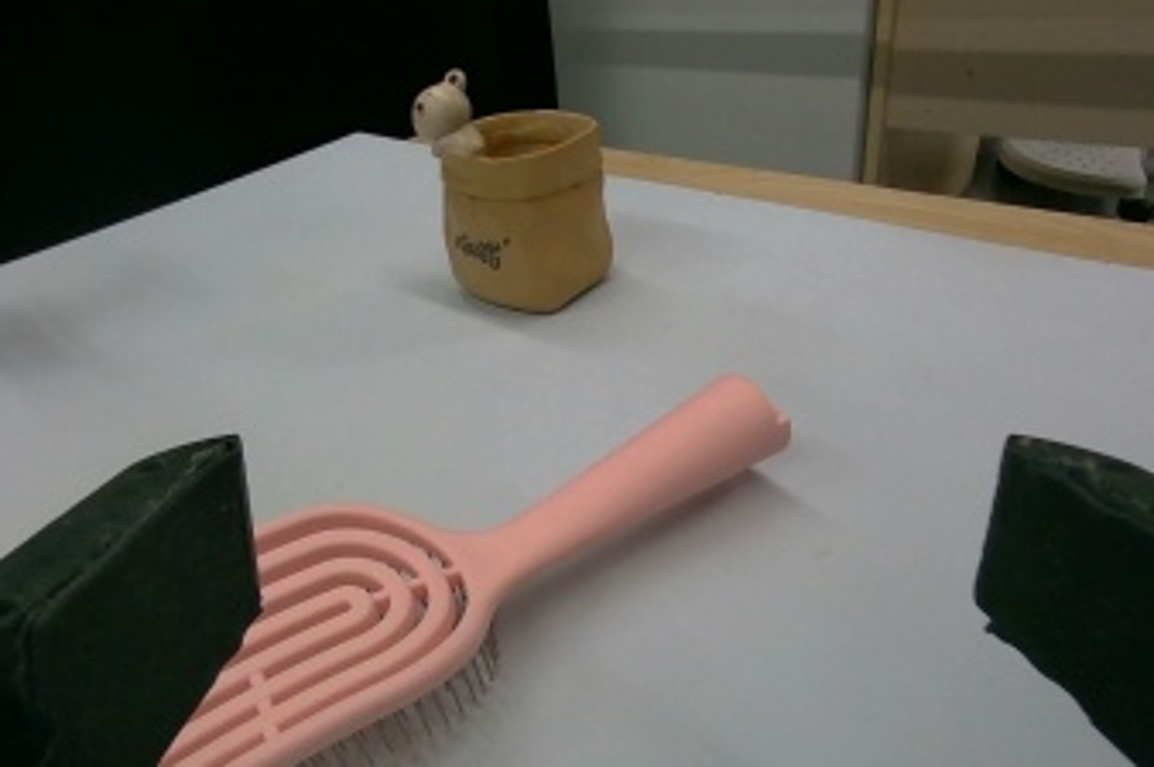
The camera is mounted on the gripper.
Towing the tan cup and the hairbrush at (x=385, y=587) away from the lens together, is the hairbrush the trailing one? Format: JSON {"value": "yes"}
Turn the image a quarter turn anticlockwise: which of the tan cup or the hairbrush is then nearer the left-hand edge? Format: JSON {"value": "the tan cup"}
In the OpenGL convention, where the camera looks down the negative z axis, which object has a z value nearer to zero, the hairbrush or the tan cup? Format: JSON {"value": "the hairbrush"}
